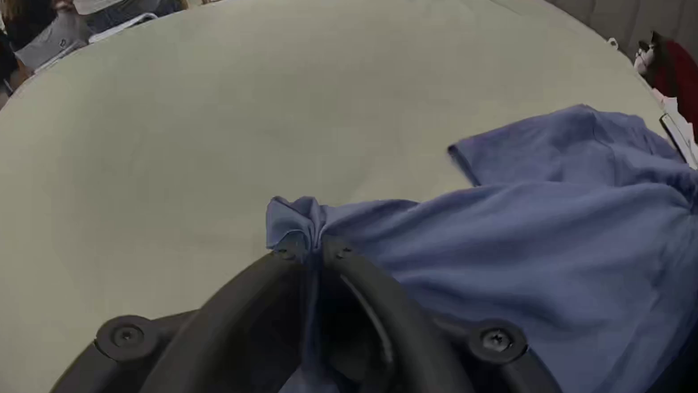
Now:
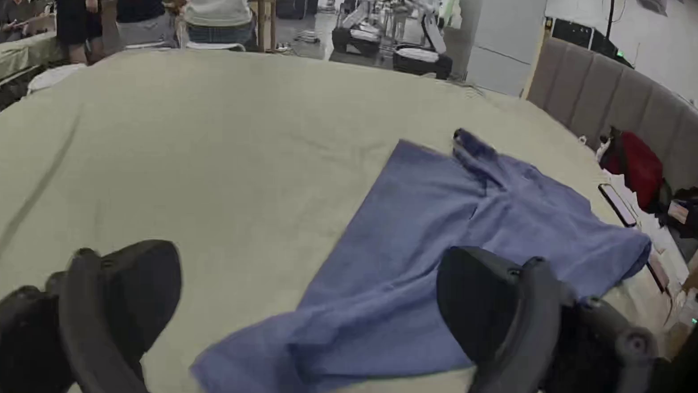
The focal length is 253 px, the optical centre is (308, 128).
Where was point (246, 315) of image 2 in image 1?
out of view
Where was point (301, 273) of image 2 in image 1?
out of view
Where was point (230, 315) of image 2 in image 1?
out of view
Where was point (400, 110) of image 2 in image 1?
[364, 45]
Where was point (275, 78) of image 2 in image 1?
[157, 52]
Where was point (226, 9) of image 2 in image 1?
out of view
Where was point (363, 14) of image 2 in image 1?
out of view
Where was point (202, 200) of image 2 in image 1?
out of view
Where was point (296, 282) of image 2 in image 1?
out of view
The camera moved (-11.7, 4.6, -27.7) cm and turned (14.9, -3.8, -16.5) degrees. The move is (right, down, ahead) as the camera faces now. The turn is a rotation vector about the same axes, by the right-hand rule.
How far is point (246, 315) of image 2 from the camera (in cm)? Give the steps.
Match in image 1: out of view, so can't triangulate
Estimated depth ≈ 17.1 cm
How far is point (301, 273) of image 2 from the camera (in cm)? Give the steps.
Match in image 1: out of view, so can't triangulate
Estimated depth ≈ 21.6 cm
